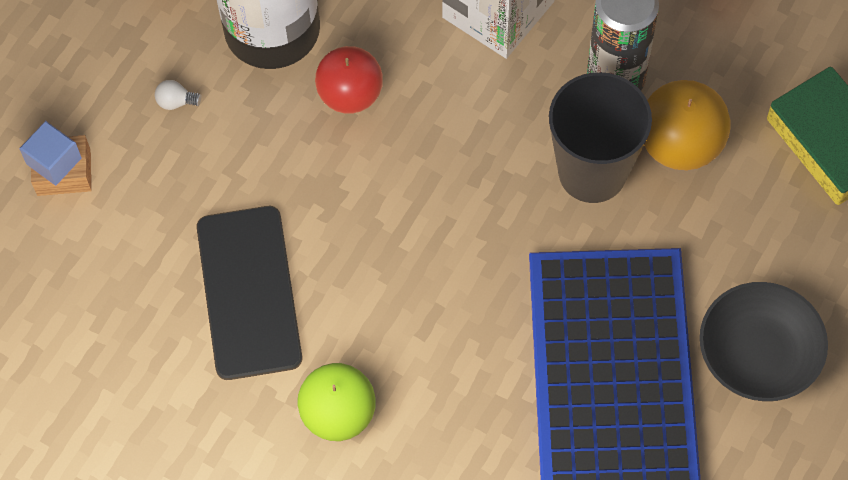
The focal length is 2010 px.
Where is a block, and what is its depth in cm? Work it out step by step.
Pixel: (50, 153)
Endpoints: (31, 135), (69, 170)
Span in the image = √((69 − 31)² + (170 − 135)²) = 52 px
Physical span ≈ 4.4 cm
Depth = focal length × physical span ÷ span in the image = 2010 × 4.4 ÷ 52 = 170.1 cm
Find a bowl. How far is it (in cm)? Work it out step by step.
Pixel: (763, 341)
Endpoints: (719, 296), (808, 386)
Span in the image = √((808 − 719)² + (386 − 296)²) = 127 px
Physical span ≈ 10.4 cm
Depth = focal length × physical span ÷ span in the image = 2010 × 10.4 ÷ 127 = 164.6 cm
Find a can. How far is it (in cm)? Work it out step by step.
Pixel: (623, 38)
Endpoints: (591, 37), (651, 45)
Span in the image = √((651 − 591)² + (45 − 37)²) = 61 px
Physical span ≈ 5.2 cm
Depth = focal length × physical span ÷ span in the image = 2010 × 5.2 ÷ 61 = 171.3 cm
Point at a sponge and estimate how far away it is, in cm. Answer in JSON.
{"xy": [817, 129], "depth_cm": 174.2}
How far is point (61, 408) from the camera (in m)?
1.68
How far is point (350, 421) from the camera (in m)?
1.62
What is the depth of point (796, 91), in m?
1.76
